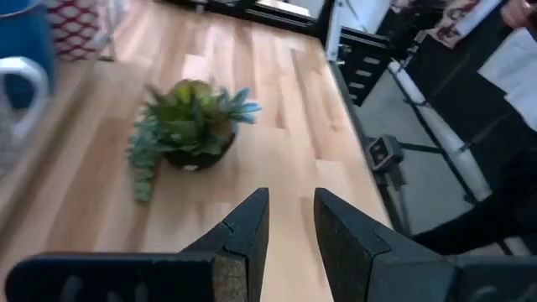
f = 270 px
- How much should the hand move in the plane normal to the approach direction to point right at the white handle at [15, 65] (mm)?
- left by 201 millimeters, up by 48 millimeters
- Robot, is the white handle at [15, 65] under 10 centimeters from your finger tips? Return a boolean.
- false
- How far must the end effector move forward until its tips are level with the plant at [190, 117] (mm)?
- roughly 178 millimeters
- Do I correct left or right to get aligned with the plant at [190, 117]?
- left
